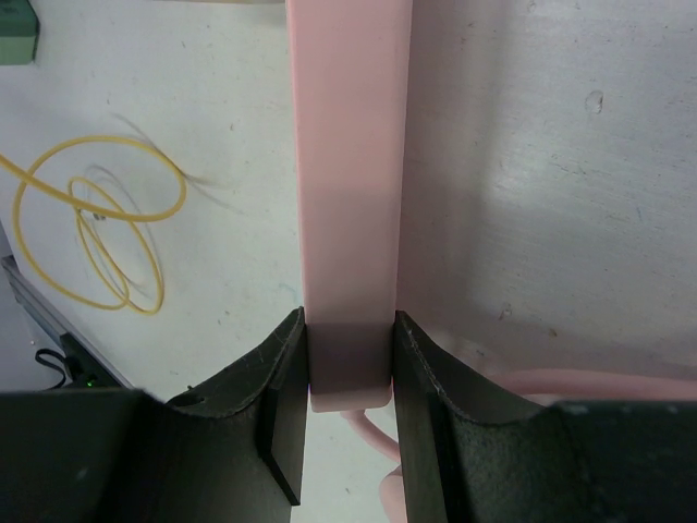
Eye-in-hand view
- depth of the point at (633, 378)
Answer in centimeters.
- approx. 11.4 centimeters
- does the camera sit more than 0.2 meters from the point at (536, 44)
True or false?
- false
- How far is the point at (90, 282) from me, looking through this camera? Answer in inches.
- approx. 15.4 inches
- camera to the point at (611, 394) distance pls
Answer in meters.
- approx. 0.115 meters
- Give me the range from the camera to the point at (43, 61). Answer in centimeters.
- approx. 27.2 centimeters
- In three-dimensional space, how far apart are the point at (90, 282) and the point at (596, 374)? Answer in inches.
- approx. 16.3 inches
